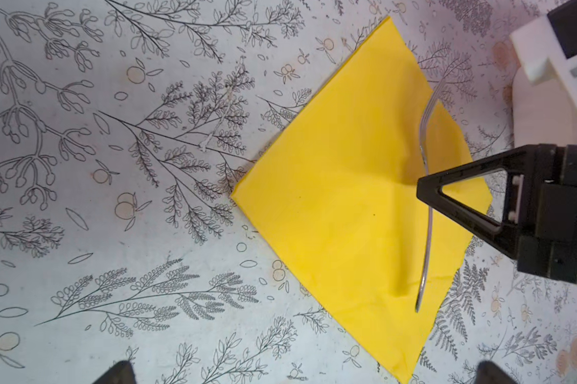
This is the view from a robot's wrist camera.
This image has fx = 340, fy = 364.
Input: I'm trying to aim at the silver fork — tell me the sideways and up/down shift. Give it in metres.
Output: 0.115 m right and 0.010 m up
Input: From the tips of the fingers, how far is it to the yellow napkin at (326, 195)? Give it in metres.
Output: 0.158 m
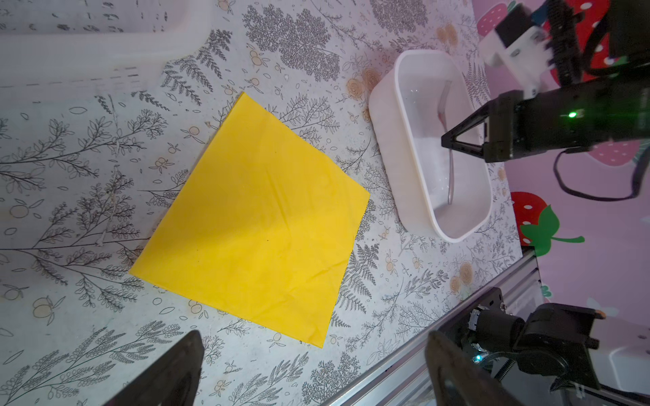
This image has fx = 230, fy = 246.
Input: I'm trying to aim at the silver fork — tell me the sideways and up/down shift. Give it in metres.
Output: 0.216 m right and 0.100 m up
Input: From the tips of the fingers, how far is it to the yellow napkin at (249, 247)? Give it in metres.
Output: 0.158 m
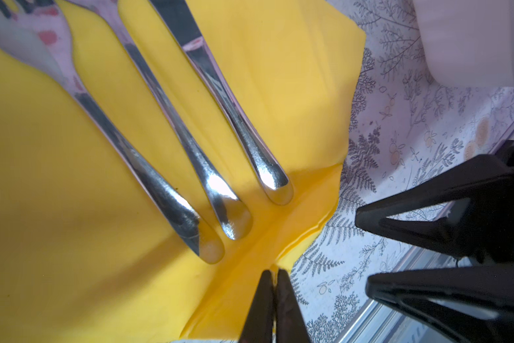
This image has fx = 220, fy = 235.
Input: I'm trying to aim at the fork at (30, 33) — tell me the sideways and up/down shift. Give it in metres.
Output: 0.084 m left and 0.088 m up
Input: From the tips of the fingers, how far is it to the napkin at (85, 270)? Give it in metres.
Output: 0.081 m
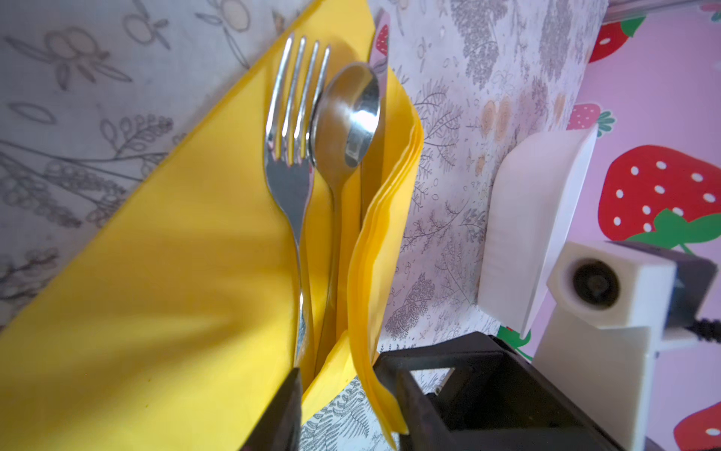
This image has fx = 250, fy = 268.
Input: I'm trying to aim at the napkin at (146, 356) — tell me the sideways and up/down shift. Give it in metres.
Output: 0.067 m left and 0.017 m up
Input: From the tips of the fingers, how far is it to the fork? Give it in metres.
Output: 0.079 m
